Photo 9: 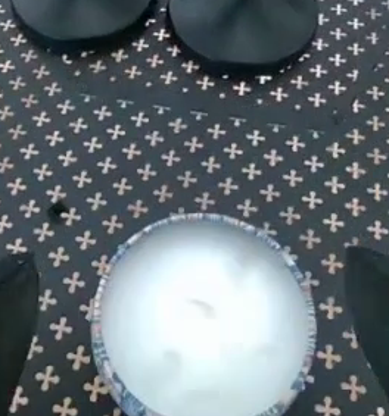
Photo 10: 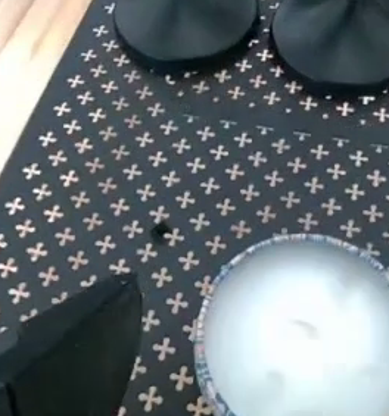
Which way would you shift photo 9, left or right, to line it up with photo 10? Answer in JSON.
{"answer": "right"}
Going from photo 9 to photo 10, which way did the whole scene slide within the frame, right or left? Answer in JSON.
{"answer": "right"}
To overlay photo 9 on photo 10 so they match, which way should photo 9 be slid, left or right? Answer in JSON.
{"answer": "right"}
